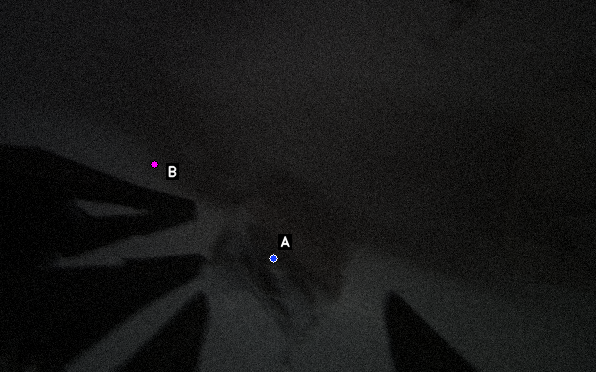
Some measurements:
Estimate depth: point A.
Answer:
4.7 inches or so.
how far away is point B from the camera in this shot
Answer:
Roughly 7.6 inches from the viewpoint.
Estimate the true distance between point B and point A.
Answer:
It comes to 5.9 inches.
